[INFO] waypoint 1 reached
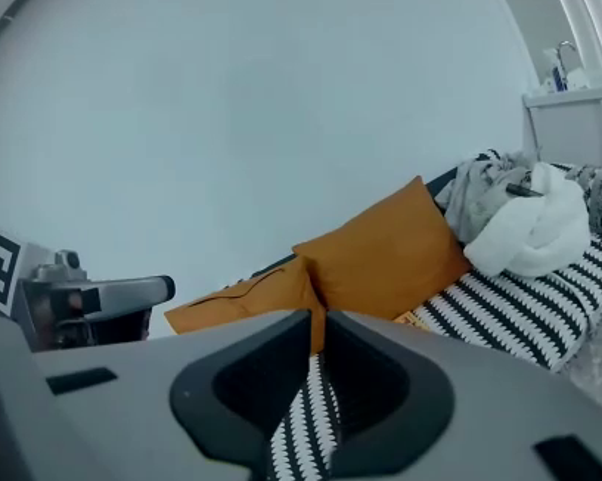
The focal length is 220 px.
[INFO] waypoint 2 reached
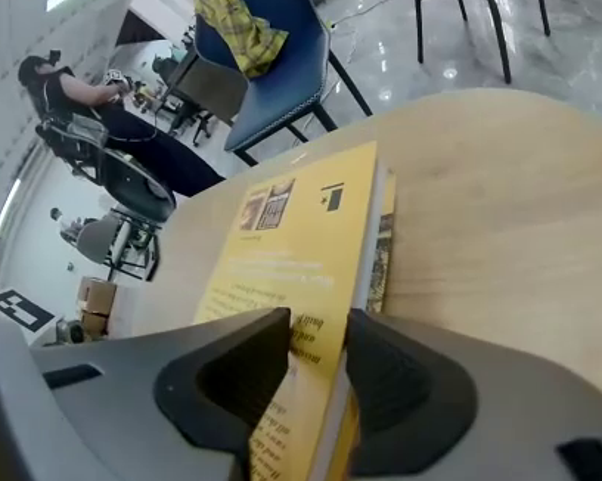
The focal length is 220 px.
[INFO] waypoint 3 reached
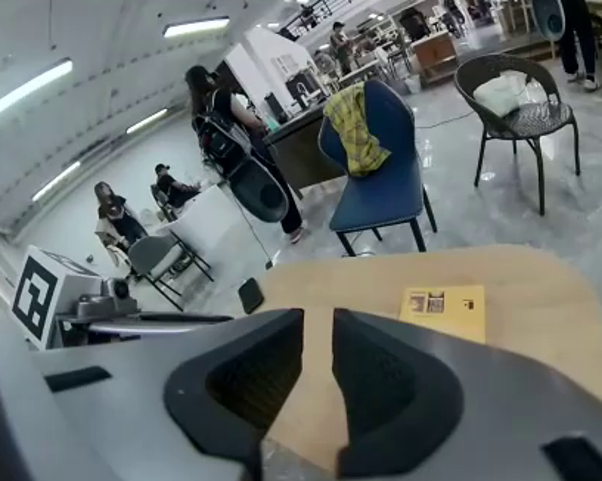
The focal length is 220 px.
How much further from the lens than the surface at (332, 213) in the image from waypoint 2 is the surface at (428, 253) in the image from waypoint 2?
Approx. 24 millimeters.
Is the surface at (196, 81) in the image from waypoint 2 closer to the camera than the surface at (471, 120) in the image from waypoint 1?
Nope.
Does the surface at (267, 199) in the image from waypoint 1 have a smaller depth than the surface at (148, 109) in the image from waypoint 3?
Yep.
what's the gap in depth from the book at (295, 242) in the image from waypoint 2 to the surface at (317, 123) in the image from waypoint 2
Approx. 909 millimeters.
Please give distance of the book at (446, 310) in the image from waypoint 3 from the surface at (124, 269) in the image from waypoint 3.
Approx. 5539 millimeters.
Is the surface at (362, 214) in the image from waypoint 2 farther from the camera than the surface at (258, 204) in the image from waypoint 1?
Nope.
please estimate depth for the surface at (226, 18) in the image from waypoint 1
Approx. 563 millimeters.
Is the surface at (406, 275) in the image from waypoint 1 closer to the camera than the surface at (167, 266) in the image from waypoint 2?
Nope.
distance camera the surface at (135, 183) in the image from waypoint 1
Approx. 742 millimeters.
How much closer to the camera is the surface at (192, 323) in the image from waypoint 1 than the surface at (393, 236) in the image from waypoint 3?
504 millimeters.
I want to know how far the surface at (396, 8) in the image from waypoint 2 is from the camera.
Approx. 950 millimeters.
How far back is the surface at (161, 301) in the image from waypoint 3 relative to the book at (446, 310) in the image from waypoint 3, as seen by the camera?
Approx. 2211 millimeters.
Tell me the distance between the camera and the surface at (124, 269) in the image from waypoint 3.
Approx. 4176 millimeters.
